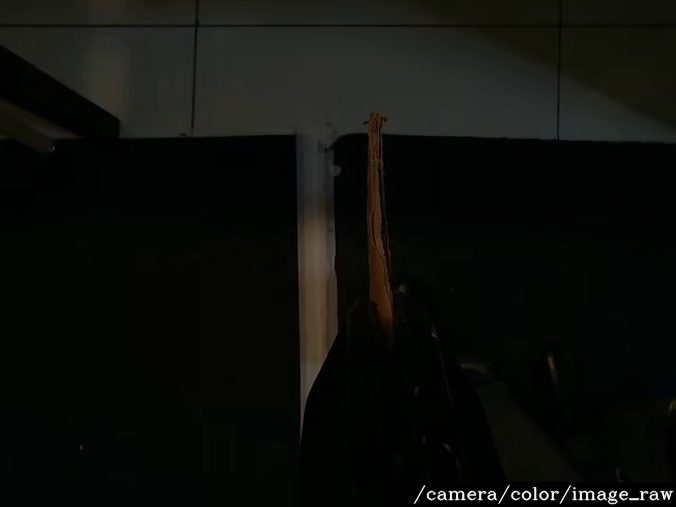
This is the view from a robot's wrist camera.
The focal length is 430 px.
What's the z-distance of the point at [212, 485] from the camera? 676 millimeters
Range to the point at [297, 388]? 674 millimeters
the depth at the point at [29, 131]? 666 millimeters
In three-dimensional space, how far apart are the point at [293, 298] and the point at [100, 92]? 477 millimeters
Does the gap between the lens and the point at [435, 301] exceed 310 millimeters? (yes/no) yes
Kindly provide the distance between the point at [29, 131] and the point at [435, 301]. 692 millimeters
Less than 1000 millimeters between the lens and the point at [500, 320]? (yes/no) yes
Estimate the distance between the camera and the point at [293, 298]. 681 millimeters
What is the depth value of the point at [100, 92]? 714 millimeters
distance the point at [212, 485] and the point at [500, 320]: 524 millimeters
